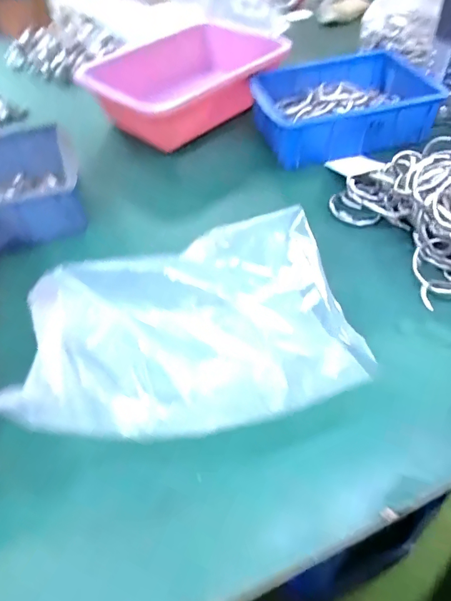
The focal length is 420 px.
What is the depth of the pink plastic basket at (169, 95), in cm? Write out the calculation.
Endpoints: (115, 125), (288, 39)
True size ~ 30.6 cm
Size in pixels = sqrt((288 - 115)**2 + (125 - 39)**2) = 193 px
Distance from the camera = focal length * true size / size in pixels = 420 * 30.6 / 193 = 66.6 cm
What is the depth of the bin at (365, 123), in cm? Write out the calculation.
Endpoints: (256, 125), (445, 89)
True size ~ 28.8 cm
Size in pixels = sqrt((445 - 256)**2 + (125 - 89)**2) = 192 px
Distance from the camera = focal length * true size / size in pixels = 420 * 28.8 / 192 = 63.0 cm
